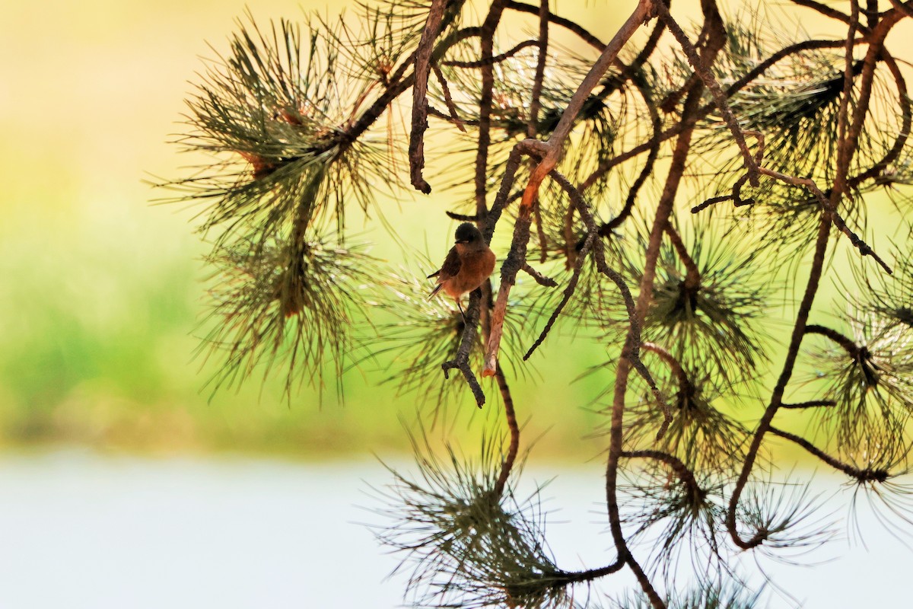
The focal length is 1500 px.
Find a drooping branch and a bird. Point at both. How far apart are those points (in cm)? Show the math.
Drooping branch: pixel (780, 384), depth ≈ 170.5 cm
Bird: pixel (464, 265), depth ≈ 134.1 cm
Difference in the image plane ≈ 38.3 cm
Depth difference = 170.5 − 134.1 = 36.4 cm
Total distance = √(difference in the image plane² + depth difference²) = √(38.3² + 36.4²) = 52.8 cm
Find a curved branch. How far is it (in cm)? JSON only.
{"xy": [512, 430], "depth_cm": 171.2}
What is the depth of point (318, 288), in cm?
170.7
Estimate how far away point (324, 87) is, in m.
1.733
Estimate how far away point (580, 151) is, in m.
2.045
